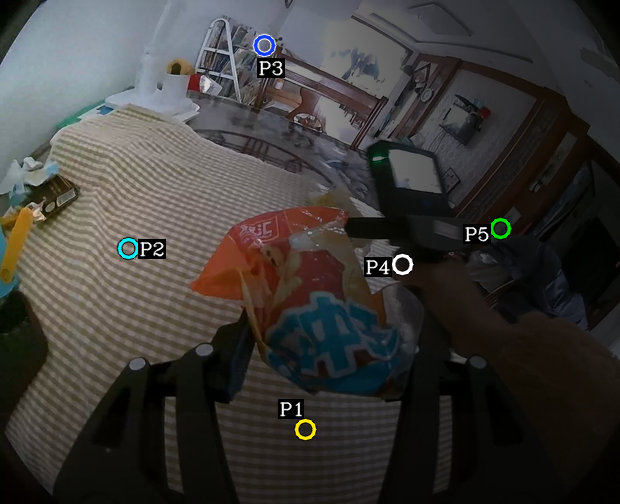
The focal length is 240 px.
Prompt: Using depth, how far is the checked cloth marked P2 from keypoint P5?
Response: The straight-line distance between the checked cloth marked P2 and keypoint P5 is 271.2 centimetres.

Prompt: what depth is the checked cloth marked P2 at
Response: The camera is separated from the checked cloth marked P2 by 19.5 centimetres.

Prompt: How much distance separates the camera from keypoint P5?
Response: The camera is separated from keypoint P5 by 184.9 centimetres.

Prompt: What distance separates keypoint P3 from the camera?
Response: Keypoint P3 has a depth from the camera of 219.6 centimetres.

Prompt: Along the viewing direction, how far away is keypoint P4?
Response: The estimated depth of keypoint P4 from the camera is 22.5 centimetres.

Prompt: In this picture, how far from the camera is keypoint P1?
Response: The z-distance from the camera to keypoint P1 is 16.0 centimetres.

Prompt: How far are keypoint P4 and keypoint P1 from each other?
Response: A straight line from keypoint P4 to keypoint P1 would be 18.1 centimetres long.

